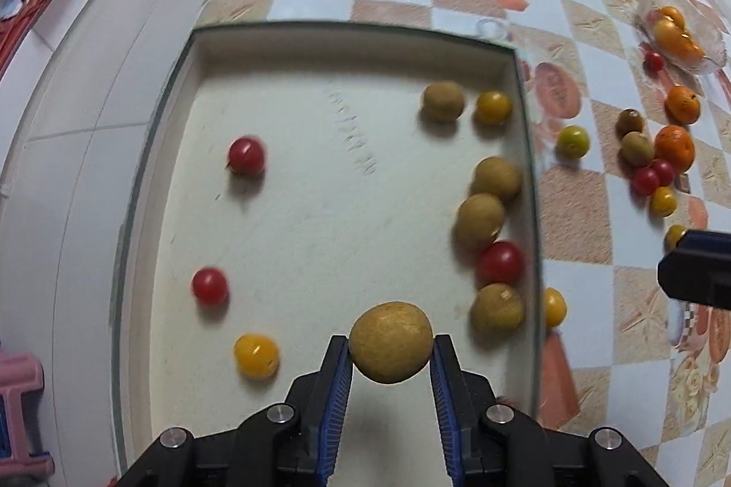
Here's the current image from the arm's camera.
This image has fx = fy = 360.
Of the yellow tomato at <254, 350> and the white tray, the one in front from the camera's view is the yellow tomato.
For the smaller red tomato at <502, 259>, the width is 1 in.
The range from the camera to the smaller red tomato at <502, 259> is 7 in.
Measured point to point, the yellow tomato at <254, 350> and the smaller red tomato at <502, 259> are 5 in apart.
